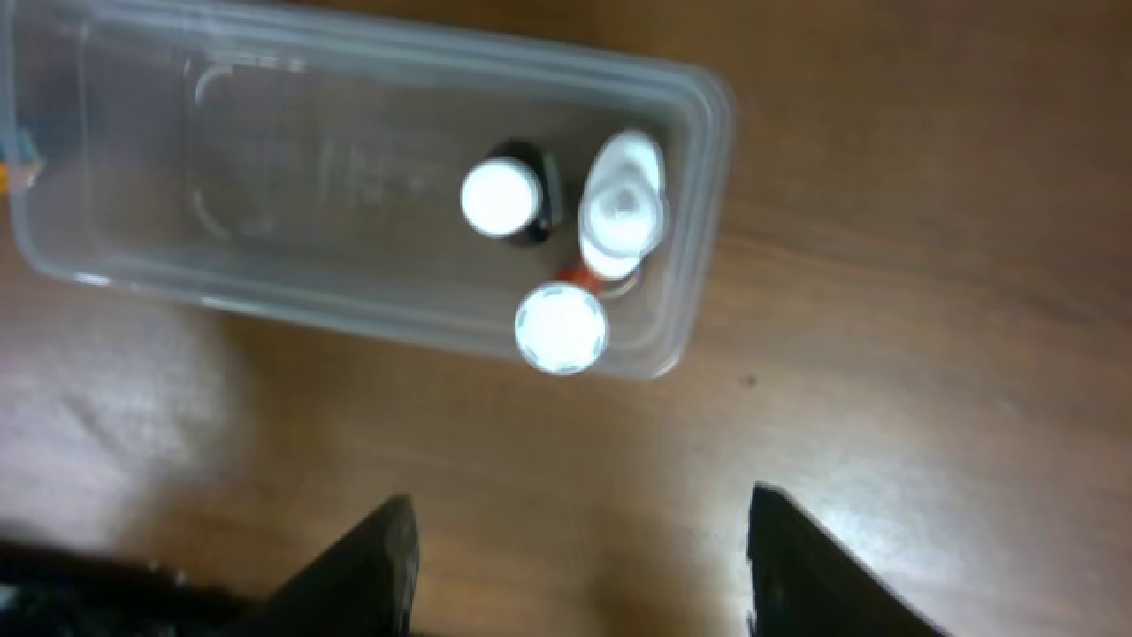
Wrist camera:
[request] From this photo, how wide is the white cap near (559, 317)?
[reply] Around 1.4 inches.
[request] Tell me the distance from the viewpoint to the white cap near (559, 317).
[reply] Around 8.5 inches.
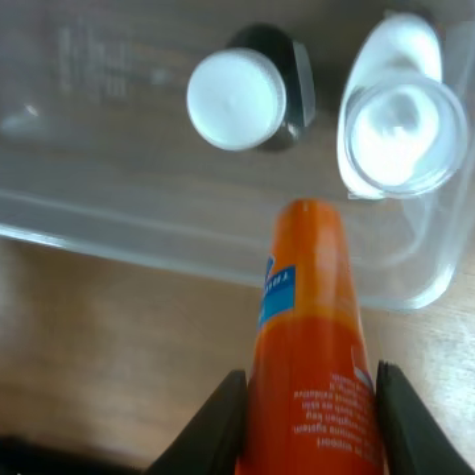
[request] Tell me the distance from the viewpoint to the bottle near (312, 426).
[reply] Around 2.9 inches.
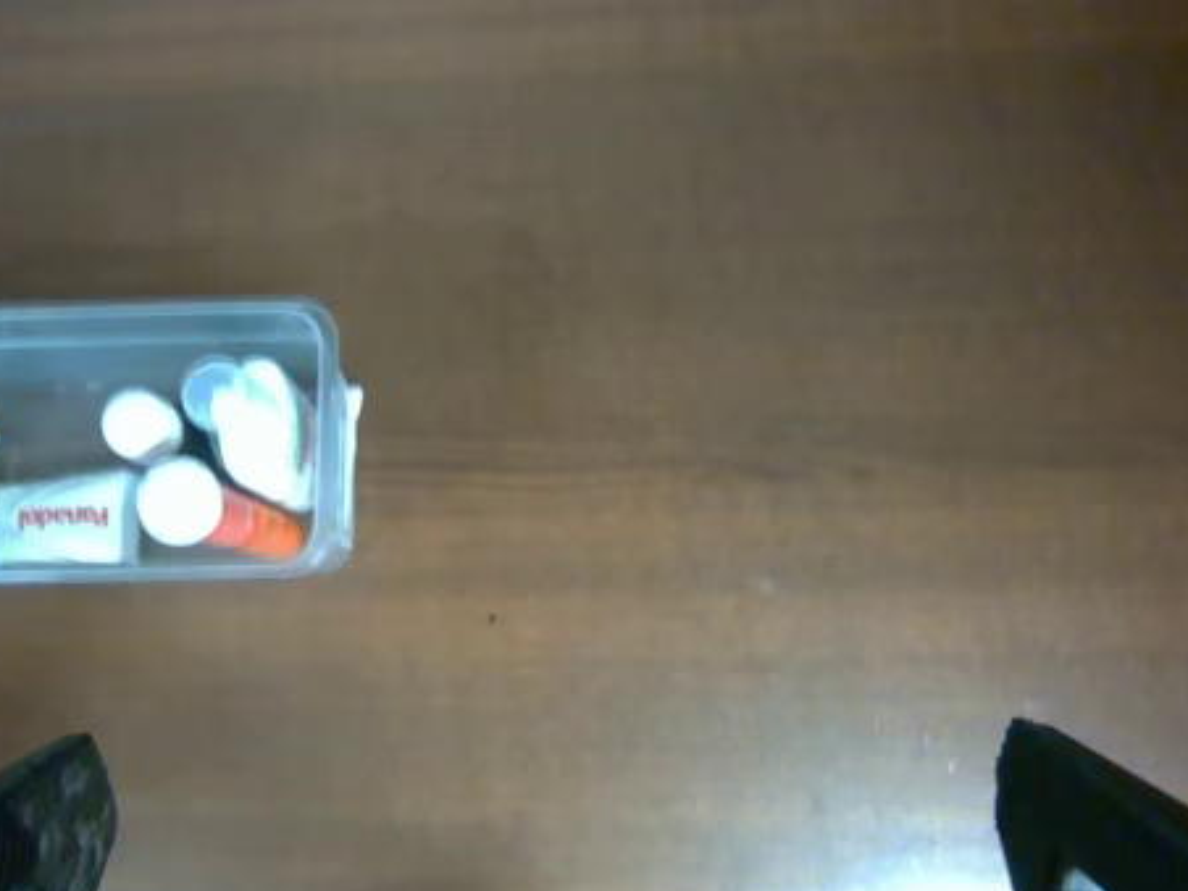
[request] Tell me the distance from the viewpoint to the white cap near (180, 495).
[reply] Around 14.0 inches.
